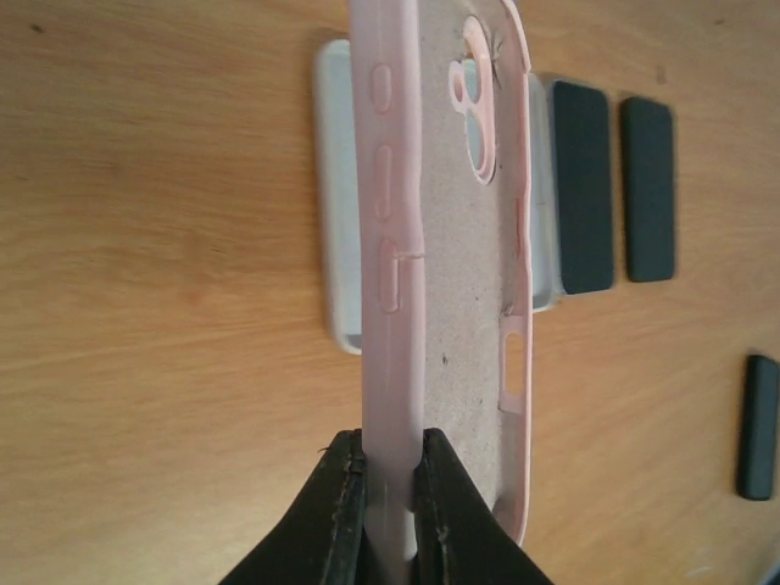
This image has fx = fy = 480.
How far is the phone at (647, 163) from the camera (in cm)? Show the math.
Physical size ≈ 14.6 cm
Edge pixels: (646, 99), (649, 280)
Size in pixels = √((649 - 646)² + (280 - 99)²) = 181 px
Depth = focal length · physical size / size in pixels = 480 · 14.6 / 181 = 38.7 cm
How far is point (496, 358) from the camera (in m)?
0.129
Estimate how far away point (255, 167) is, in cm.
21.2
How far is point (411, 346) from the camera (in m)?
0.074
